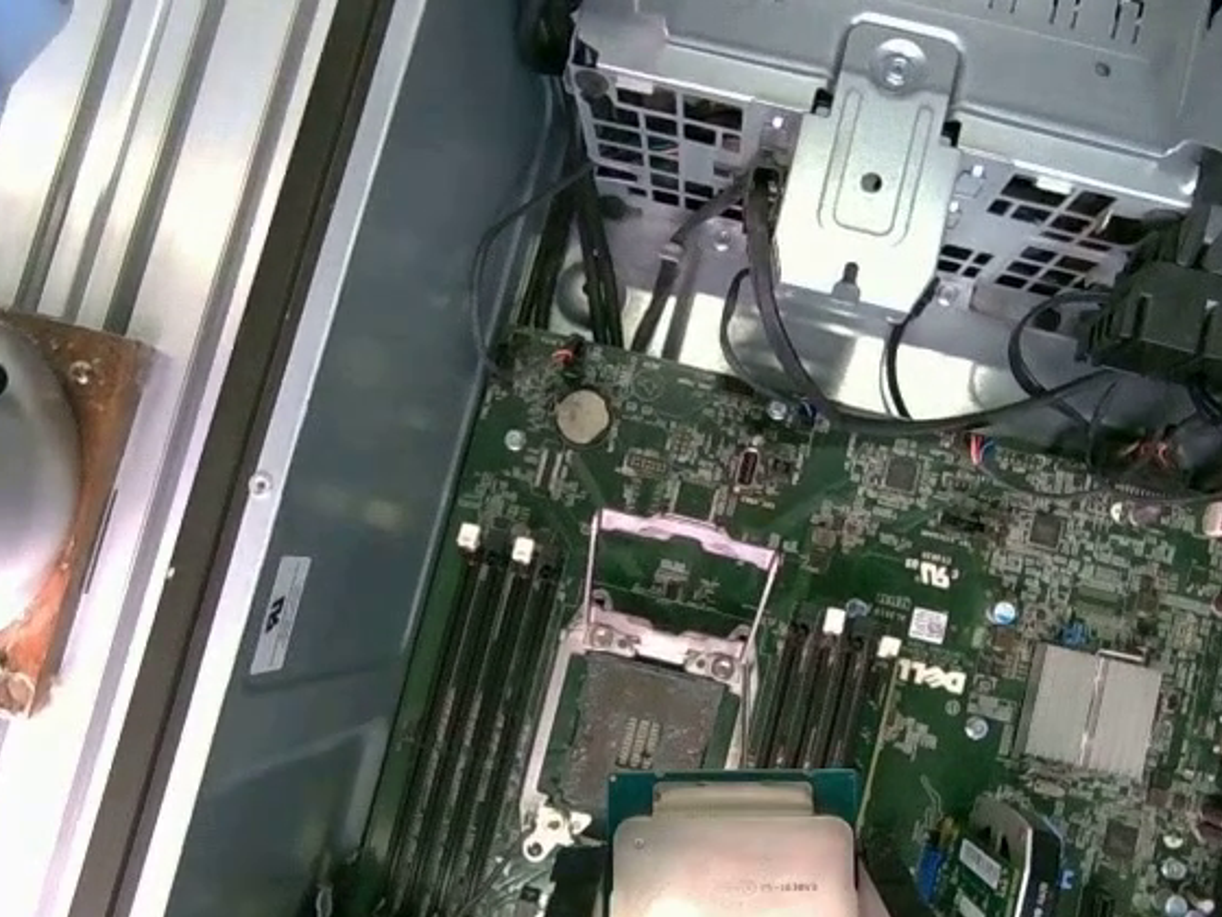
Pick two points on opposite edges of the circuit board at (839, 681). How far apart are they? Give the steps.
Real size ≈ 30.1 cm
Edge pixels: (423, 622), (1220, 736)
Size in pixels = √((1220 - 423)² + (736 - 622)²) = 805 px
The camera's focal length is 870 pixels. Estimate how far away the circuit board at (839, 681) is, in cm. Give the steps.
Depth = focal length × real size / size in pixels = 870 × 30.1 / 805 = 32.5 cm
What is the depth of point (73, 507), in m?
0.339
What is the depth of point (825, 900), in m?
0.149
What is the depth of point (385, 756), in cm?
32.4
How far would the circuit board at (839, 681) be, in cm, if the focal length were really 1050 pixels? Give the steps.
Depth = focal length × real size / size in pixels = 1050 × 30.1 / 805 = 39.3 cm
